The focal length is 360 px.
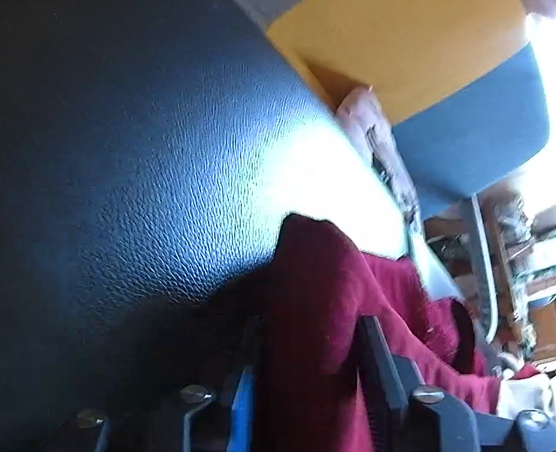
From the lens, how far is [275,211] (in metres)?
0.192

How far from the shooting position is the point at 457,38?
652 millimetres

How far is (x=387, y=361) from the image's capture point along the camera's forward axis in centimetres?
9.1

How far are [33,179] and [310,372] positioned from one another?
0.108 metres

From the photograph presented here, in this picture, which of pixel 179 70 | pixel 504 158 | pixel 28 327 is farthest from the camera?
pixel 504 158

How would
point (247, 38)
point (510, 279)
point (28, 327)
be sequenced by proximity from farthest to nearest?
point (510, 279) > point (247, 38) > point (28, 327)

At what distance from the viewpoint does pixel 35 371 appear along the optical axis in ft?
0.265

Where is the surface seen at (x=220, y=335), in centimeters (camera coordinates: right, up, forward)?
(-2.4, -4.4, 13.9)

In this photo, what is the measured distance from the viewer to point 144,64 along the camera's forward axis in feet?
0.475

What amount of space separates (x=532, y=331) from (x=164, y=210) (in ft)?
7.334

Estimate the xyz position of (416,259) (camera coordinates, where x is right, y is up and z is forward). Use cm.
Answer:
(14.2, -3.5, 34.7)

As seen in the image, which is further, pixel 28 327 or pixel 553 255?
pixel 553 255

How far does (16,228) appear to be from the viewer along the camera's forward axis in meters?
0.089

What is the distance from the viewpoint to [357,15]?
638 mm

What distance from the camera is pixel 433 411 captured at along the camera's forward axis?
66 mm

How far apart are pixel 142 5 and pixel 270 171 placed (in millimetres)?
118

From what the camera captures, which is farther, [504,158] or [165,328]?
[504,158]

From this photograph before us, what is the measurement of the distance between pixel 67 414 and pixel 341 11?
76.5cm

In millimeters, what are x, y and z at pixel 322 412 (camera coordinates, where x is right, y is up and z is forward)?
(13, -57, 98)

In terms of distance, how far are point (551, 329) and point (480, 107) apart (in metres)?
1.789

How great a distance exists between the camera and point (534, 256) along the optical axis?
4.074 ft

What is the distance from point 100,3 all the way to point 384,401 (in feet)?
0.629

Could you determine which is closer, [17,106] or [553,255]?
[17,106]
